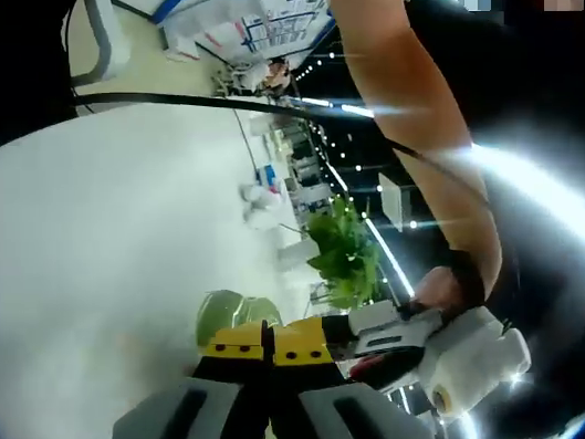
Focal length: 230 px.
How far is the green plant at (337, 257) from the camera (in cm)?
66.4
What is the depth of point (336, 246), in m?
0.64
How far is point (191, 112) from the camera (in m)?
0.33
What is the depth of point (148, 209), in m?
0.18
